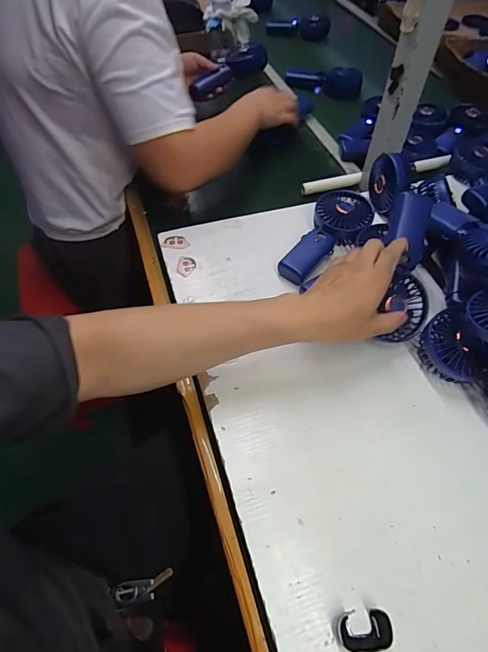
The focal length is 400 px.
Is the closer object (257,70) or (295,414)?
(295,414)

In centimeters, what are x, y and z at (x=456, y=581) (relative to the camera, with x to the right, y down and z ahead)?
(19.3, 23.2, 36.3)

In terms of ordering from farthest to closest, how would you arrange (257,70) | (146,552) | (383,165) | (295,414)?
(257,70) > (383,165) > (146,552) > (295,414)

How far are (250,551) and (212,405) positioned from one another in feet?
0.499

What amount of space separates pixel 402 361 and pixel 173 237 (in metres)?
0.374

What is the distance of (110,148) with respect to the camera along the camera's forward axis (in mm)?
678

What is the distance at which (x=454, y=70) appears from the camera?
1.153 metres

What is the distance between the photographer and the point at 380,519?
391mm

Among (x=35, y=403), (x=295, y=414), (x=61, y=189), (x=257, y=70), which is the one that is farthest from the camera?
(x=257, y=70)

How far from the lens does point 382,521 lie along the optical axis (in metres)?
0.390

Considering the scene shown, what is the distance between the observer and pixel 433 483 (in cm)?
41.3

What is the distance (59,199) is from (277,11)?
4.213 ft

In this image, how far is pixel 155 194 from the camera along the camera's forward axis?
2.331ft

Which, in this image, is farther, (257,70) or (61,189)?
(257,70)

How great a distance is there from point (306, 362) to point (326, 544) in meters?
0.194

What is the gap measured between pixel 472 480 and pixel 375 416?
113 millimetres

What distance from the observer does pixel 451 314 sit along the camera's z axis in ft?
1.585

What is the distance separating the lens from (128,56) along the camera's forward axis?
53.2 centimetres

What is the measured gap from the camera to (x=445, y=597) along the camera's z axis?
357 millimetres

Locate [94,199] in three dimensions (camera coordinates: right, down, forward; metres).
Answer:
(-0.266, -0.226, 0.715)

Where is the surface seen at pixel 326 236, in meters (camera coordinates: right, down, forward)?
(0.121, -0.130, 0.582)

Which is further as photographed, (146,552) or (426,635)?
(146,552)

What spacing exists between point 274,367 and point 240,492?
0.149 m
